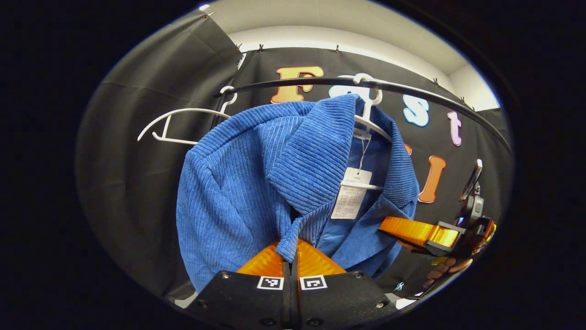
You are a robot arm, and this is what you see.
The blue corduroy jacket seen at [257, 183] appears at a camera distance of 131mm.
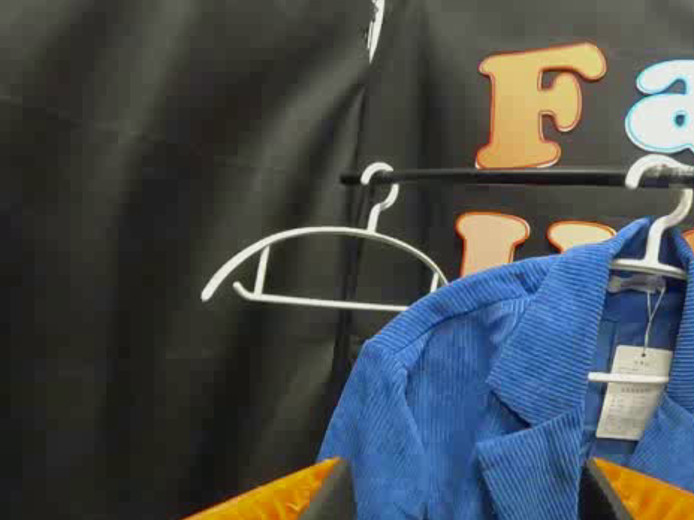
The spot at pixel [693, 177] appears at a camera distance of 271mm.
